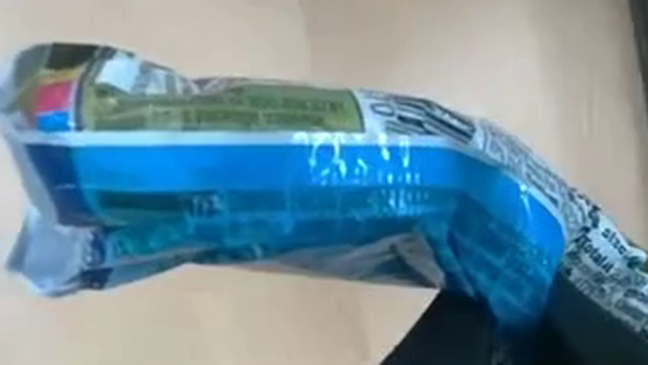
From the camera's viewpoint, the closer of the surface at column 162, row 97 and the surface at column 204, row 33 is the surface at column 162, row 97.
In terms of distance to the camera, between the surface at column 493, row 99 and the surface at column 562, row 281 the larger belongs to the surface at column 493, row 99.
Judging by eye, the blue-wrapped granola bar at column 299, row 176 is 7 centimeters from the camera.
In the depth comparison of the surface at column 217, row 277 and the surface at column 293, row 156, the closer one is the surface at column 293, row 156.
The surface at column 582, row 263 lies at roughly 9 centimeters from the camera.
